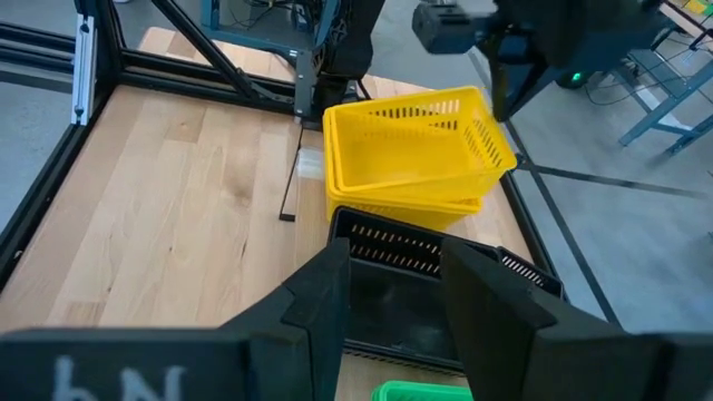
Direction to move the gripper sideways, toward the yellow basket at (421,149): right.
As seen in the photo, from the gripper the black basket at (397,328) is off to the right.
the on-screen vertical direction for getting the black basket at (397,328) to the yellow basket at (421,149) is up
